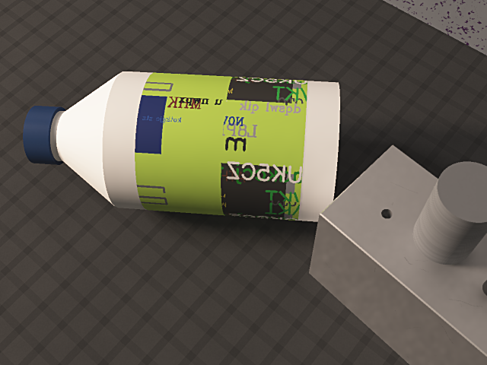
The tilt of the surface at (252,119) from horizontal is 10 degrees.
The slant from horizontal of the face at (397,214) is 0 degrees.
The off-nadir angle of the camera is 29 degrees.
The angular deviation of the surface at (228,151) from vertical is 53 degrees.
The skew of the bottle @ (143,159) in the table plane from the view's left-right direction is 5 degrees.
